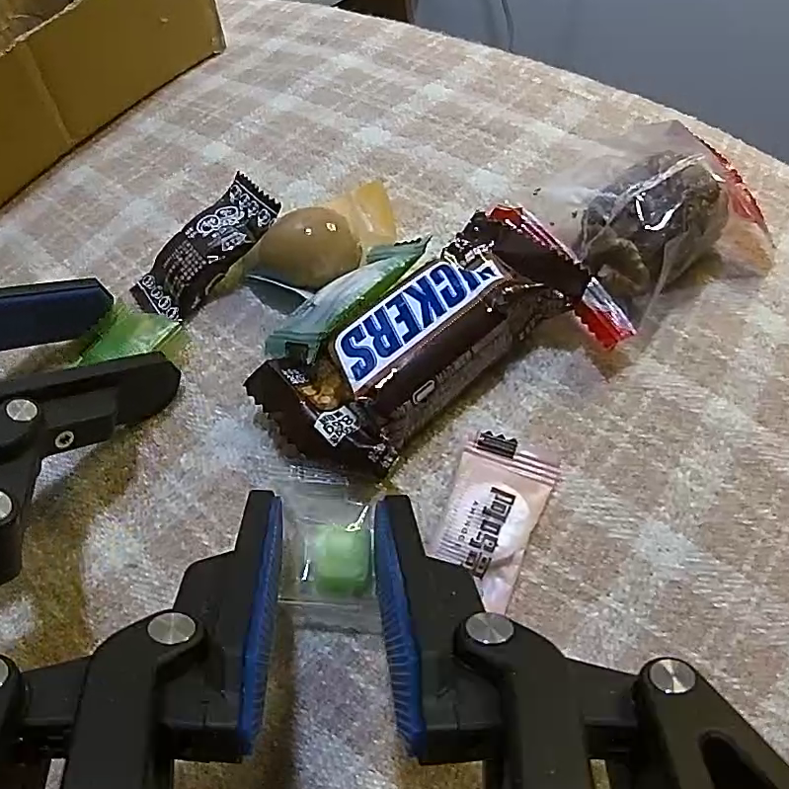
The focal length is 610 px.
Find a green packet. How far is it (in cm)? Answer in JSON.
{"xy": [346, 298], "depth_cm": 14.7}
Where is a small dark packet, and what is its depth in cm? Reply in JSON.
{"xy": [214, 240], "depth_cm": 17.4}
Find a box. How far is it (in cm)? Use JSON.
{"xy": [71, 39], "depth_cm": 21.3}
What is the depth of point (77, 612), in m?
0.13
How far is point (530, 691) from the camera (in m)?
0.06
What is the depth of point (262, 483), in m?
0.14
